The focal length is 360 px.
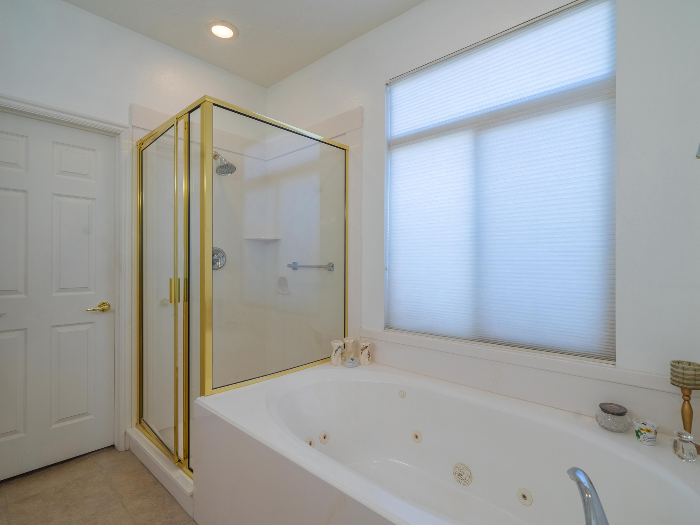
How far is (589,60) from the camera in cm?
149

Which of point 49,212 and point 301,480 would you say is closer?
point 301,480

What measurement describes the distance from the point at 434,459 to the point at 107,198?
2.39 meters

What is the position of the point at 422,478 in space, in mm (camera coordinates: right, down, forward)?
(333, 992, 1643)

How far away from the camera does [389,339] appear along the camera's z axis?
2125 millimetres

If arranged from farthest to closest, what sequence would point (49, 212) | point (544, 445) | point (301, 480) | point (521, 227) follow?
point (49, 212) → point (521, 227) → point (544, 445) → point (301, 480)

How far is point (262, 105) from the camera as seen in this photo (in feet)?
9.87

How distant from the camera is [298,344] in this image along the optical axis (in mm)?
2100

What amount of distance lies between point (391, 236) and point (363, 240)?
7.6 inches

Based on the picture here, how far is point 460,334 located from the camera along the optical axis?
6.13ft

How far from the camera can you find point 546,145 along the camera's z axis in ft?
5.25

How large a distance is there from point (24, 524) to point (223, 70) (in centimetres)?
288

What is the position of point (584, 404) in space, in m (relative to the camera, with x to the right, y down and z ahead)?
(0.96, 0.58, 1.46)

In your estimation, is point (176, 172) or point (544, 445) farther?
point (176, 172)

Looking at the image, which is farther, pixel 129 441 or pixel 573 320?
pixel 129 441

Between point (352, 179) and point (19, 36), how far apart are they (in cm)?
191

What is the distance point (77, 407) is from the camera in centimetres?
214

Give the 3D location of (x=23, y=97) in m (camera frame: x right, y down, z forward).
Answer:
(-1.72, -0.87, 1.90)

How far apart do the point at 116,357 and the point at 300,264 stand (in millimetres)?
1318

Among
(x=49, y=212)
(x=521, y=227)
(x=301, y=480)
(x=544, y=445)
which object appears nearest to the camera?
(x=301, y=480)

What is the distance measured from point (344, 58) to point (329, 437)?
7.62ft

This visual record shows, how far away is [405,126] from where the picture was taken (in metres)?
2.12

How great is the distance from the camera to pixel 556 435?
4.40 feet
